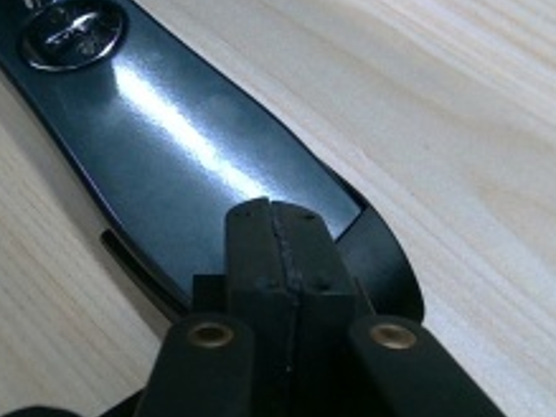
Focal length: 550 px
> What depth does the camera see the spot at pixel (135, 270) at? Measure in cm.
11.1 cm
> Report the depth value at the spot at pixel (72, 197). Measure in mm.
132 mm
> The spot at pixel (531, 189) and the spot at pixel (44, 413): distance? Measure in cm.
12.9 cm
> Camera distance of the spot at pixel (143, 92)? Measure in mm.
131 mm
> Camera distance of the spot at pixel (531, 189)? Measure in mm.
147 mm
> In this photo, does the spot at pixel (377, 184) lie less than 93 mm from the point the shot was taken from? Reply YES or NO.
NO
